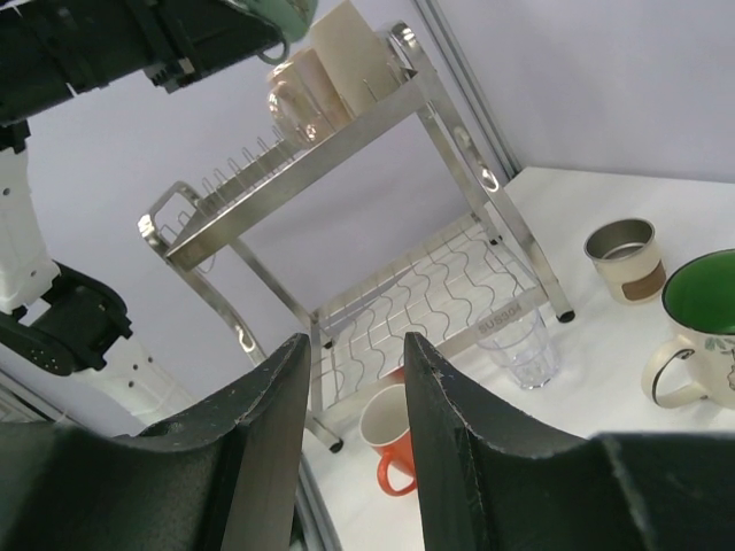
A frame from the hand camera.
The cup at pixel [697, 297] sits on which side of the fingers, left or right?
right
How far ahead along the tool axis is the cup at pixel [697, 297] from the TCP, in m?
0.180
